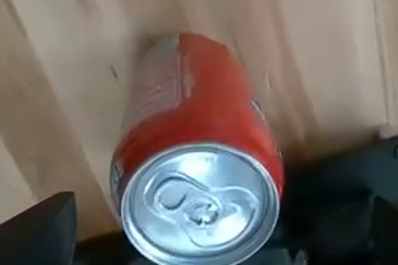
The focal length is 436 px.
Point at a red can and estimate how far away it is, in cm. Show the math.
Location: (196, 168)
Edge pixels: (120, 143), (283, 167)
Size in pixels = √((283 − 120)² + (167 − 143)²) = 165 px
Actual size ≈ 5.8 cm
Depth = focal length × actual size / size in pixels = 436 × 5.8 / 165 = 15.3 cm
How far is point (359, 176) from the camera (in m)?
0.261
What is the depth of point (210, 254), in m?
0.157
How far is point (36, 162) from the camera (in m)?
0.277
